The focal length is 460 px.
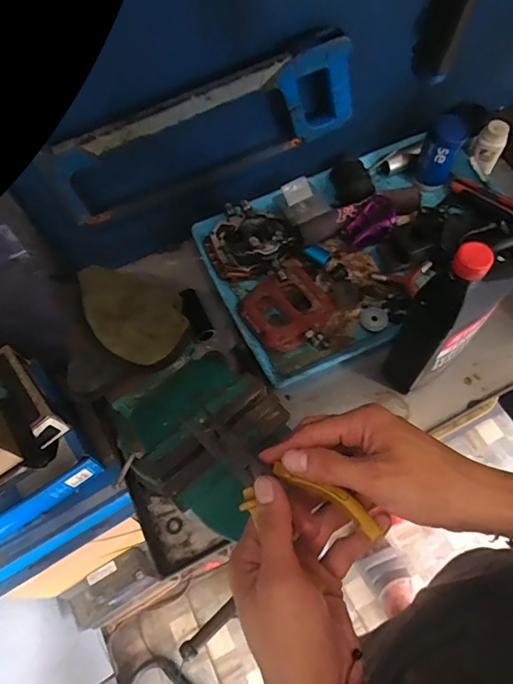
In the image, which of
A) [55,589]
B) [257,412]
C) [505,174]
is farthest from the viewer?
[55,589]

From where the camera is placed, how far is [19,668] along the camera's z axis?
0.836m

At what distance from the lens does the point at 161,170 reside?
0.598 metres

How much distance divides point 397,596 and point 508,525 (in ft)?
3.731

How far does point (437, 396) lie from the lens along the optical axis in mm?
608

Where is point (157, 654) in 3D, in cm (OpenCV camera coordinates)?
(-27.0, 84.9, 125.5)

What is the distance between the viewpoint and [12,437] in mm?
683

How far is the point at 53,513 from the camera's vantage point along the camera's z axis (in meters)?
0.796

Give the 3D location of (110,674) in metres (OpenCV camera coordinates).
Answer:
(-0.372, 0.847, 1.176)

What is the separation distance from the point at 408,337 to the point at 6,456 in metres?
0.586

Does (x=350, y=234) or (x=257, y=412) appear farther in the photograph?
(x=350, y=234)

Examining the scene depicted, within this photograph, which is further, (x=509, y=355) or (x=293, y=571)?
(x=509, y=355)

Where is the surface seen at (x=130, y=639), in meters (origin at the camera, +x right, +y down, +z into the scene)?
(-0.355, 0.837, 1.297)

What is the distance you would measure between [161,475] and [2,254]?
1.480 ft

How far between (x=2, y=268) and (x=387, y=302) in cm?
56.1

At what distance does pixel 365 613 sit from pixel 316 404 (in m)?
0.950

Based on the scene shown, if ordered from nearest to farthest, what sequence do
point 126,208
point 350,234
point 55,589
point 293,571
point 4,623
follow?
point 293,571, point 126,208, point 350,234, point 4,623, point 55,589

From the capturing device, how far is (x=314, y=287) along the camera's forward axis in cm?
64.6

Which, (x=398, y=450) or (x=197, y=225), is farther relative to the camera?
(x=197, y=225)

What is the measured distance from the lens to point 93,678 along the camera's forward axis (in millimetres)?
1076

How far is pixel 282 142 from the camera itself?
2.085 ft

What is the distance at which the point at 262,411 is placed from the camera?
0.409 meters

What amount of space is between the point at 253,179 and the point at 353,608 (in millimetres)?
1191
